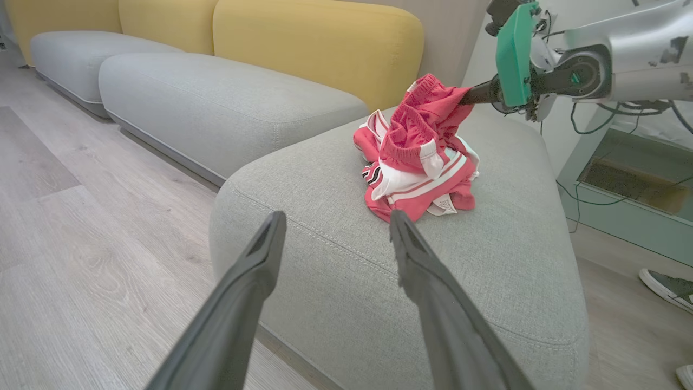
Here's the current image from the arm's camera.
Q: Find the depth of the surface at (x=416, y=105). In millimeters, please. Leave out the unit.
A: 371
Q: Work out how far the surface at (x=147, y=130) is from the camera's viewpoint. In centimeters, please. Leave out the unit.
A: 103.6
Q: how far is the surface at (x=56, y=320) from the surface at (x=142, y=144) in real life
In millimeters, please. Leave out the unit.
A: 896
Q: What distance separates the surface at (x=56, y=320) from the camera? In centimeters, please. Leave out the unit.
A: 50.1
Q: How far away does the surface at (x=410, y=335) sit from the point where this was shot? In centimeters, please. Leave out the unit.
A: 29.2
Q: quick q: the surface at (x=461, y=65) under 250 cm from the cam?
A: yep
